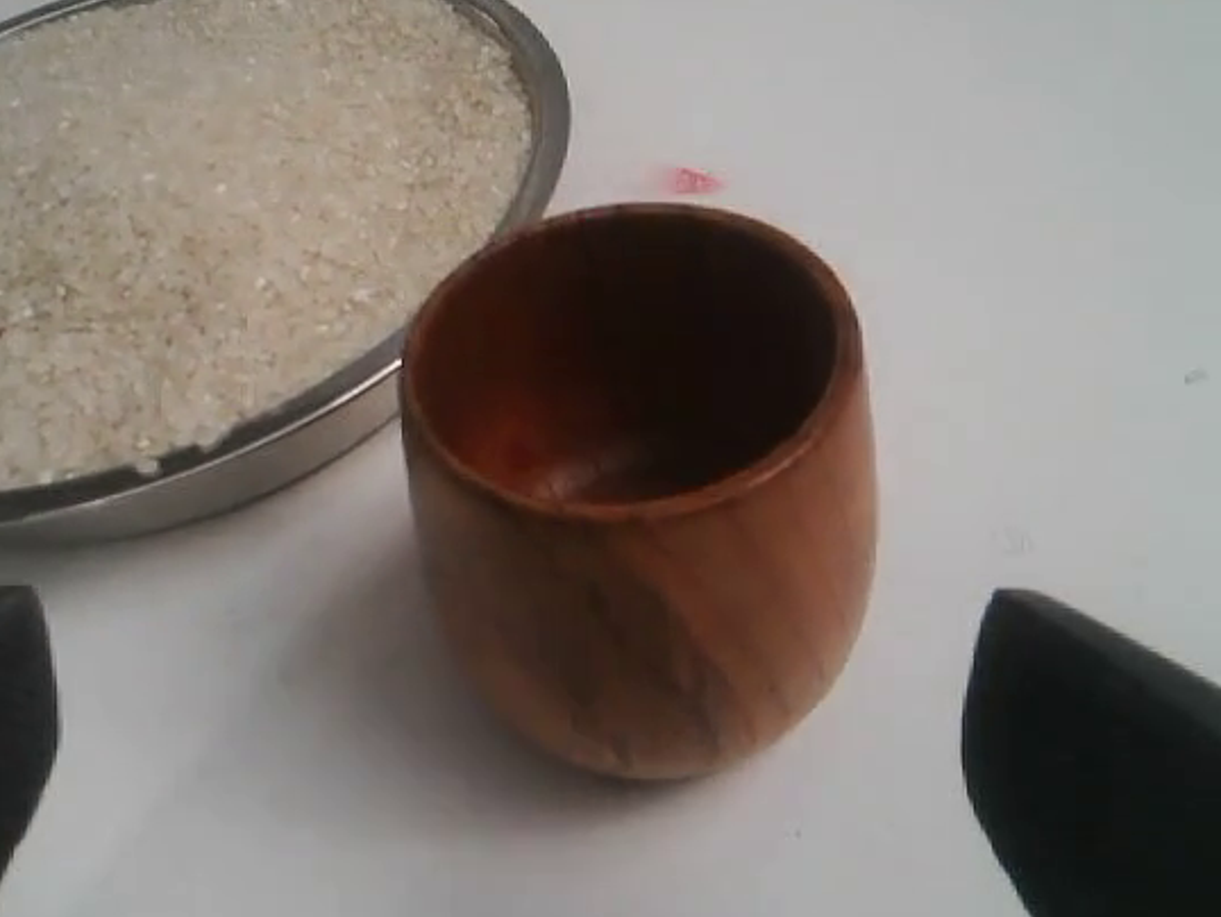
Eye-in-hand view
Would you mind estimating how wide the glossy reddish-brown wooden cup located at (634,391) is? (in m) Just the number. 0.07
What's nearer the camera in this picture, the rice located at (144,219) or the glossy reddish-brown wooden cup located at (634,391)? glossy reddish-brown wooden cup
